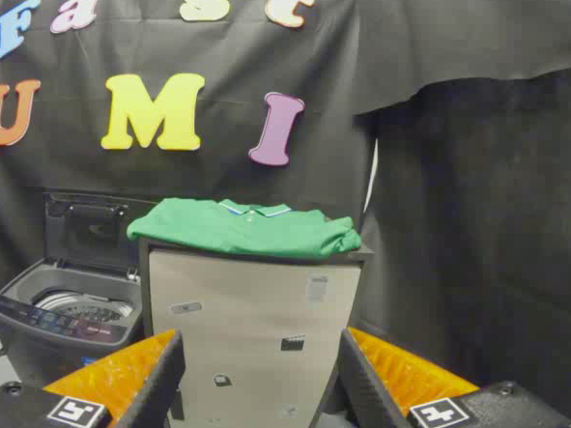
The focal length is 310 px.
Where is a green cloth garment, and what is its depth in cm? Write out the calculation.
Location: (226, 227)
Endpoints: (138, 219), (360, 238)
Size in pixels = sqrt((360 - 138)**2 + (238 - 219)**2) = 223 px
True size ~ 38.3 cm
Distance from the camera = focal length * true size / size in pixels = 310 * 38.3 / 223 = 53.2 cm
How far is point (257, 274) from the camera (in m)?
0.503
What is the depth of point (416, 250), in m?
0.830
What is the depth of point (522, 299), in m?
0.444
